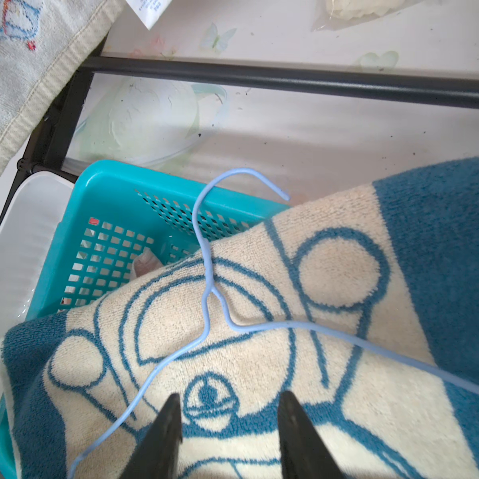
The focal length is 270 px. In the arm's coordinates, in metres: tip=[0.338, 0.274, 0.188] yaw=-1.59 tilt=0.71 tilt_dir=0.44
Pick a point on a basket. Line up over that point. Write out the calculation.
Basket: at (128, 210)
Where the gripper would land: (272, 360)
Gap right in the picture ≈ -0.152 m
Gap up in the picture ≈ 0.113 m
Picture right, in the arm's axes = (cos(yaw), sin(yaw)) = (cos(-1.59), sin(-1.59)) = (-0.019, -1.000)
Picture up, in the arm's axes = (-sin(yaw), cos(yaw)) = (1.000, -0.019)
Move = gap right × picture right + gap up × picture up = -0.152 × (-0.019, -1.000) + 0.113 × (1.000, -0.019) = (0.116, 0.150) m
New position = tip + move = (0.338, 0.274) + (0.116, 0.150) = (0.454, 0.424) m
Distance to move = √(0.116² + 0.150²) = 0.190 m
Lined up before moving (within 0.02 m)? 0.190 ≥ 0.02, so no
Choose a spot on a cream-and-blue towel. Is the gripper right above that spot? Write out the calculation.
Cream-and-blue towel: at (442, 260)
Where the gripper would land: (272, 360)
Gap right in the picture ≈ 0.080 m
Gap up in the picture ≈ 0.050 m
Picture right, in the arm's axes = (cos(yaw), sin(yaw)) = (cos(-1.59), sin(-1.59)) = (-0.019, -1.000)
Picture up, in the arm's axes = (-sin(yaw), cos(yaw)) = (1.000, -0.019)
Move = gap right × picture right + gap up × picture up = 0.080 × (-0.019, -1.000) + 0.050 × (1.000, -0.019) = (0.048, -0.081) m
New position = tip + move = (0.338, 0.274) + (0.048, -0.081) = (0.386, 0.193) m
Distance to move = √(0.048² + (-0.081)²) = 0.094 m
Lined up (within 0.02 m)? 0.094 ≥ 0.02, so no
